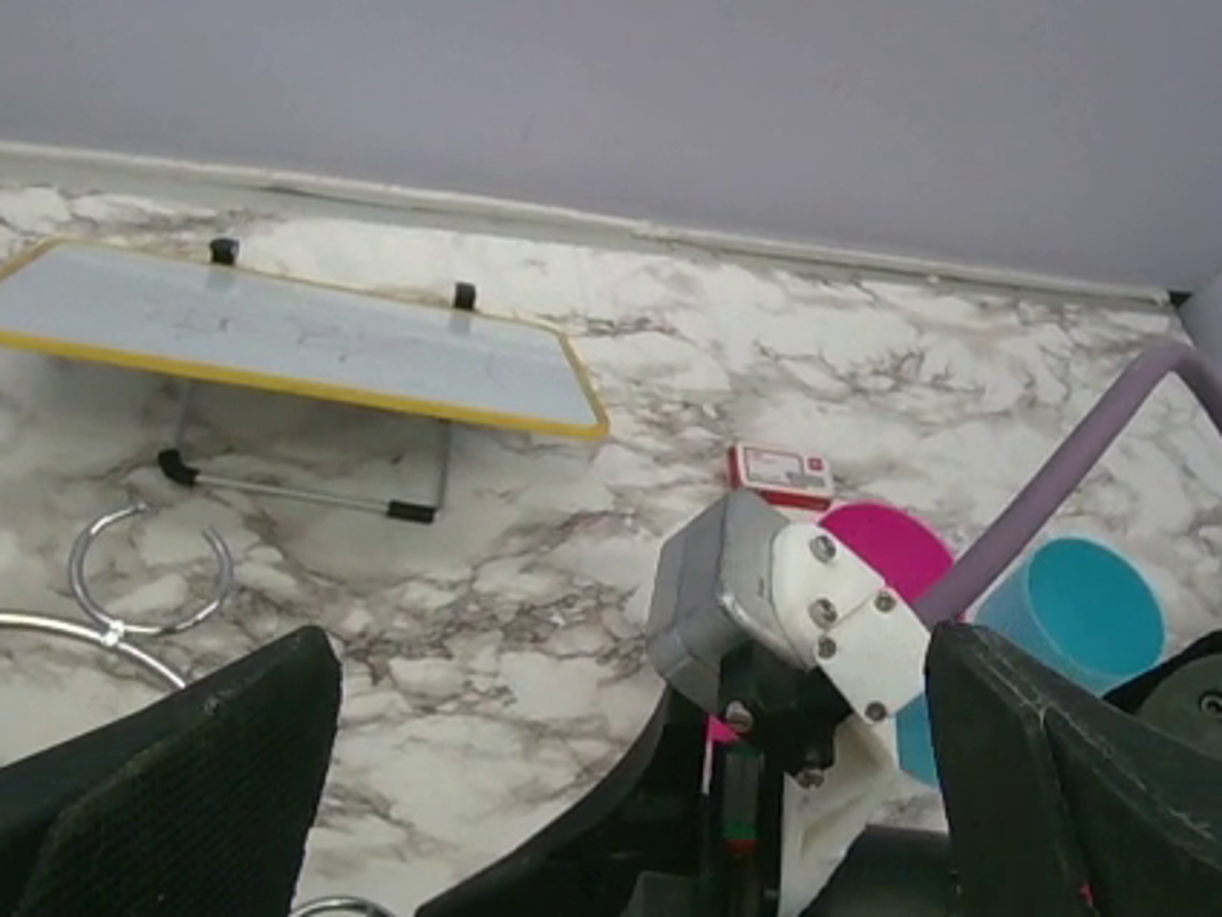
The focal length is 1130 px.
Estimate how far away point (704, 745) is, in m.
0.266
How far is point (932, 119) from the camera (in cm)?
84.2
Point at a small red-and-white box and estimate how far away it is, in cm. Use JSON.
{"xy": [796, 480], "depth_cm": 75.5}
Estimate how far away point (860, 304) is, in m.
0.902
